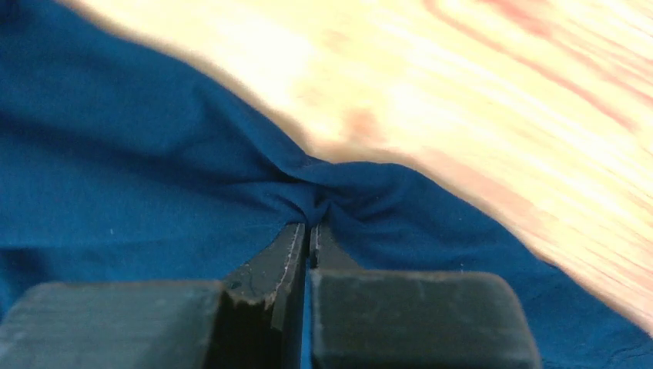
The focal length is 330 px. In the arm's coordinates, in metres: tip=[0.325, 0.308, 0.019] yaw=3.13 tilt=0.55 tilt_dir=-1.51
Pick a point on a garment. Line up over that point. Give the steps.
Garment: pixel (157, 181)
Going straight down, the gripper lands at: (310, 222)
Offset right in the picture ~ -0.064 m
Offset up in the picture ~ 0.022 m
Picture right, in the arm's axes = (cos(yaw), sin(yaw)) = (cos(3.13), sin(3.13)) = (-1.000, 0.012)
Picture up, in the arm's axes = (-sin(yaw), cos(yaw)) = (-0.012, -1.000)
Move = offset right * picture right + offset up * picture up = -0.064 * (-1.000, 0.012) + 0.022 * (-0.012, -1.000) = (0.064, -0.023) m
New position = tip + move = (0.325, 0.308) + (0.064, -0.023) = (0.389, 0.285) m
Distance to move = sqrt(0.064**2 + (-0.023)**2) = 0.068 m
Lined up already (within 0.02 m)? 0.068 >= 0.02, so no
